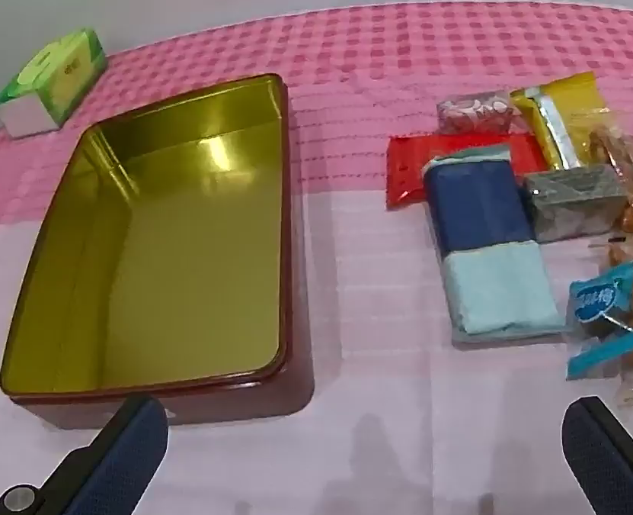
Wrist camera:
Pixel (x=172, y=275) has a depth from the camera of 295 millimetres.
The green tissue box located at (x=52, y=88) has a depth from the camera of 437 millimetres.
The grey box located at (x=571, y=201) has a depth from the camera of 223 millimetres.
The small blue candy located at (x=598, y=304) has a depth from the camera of 194 millimetres.
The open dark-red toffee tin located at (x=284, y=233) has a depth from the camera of 230 millimetres.
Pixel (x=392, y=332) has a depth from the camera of 239 millimetres.
